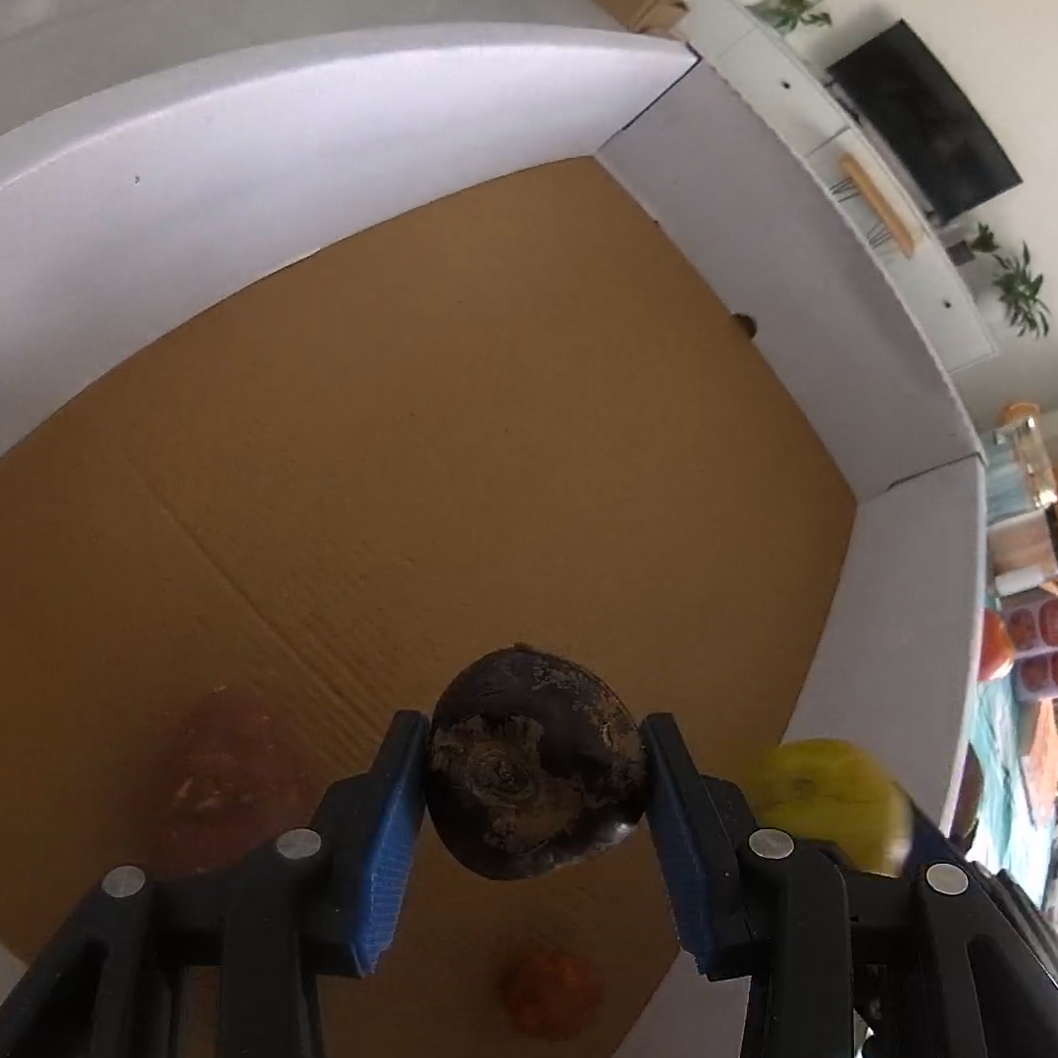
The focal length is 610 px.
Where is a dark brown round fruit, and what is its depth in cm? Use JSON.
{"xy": [534, 771], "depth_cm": 9.2}
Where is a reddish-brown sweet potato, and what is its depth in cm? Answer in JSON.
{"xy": [226, 776], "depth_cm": 11.6}
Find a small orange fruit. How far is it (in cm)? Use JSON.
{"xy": [550, 992], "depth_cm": 15.0}
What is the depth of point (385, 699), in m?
0.162
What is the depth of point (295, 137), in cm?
11.3
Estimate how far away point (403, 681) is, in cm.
16.6
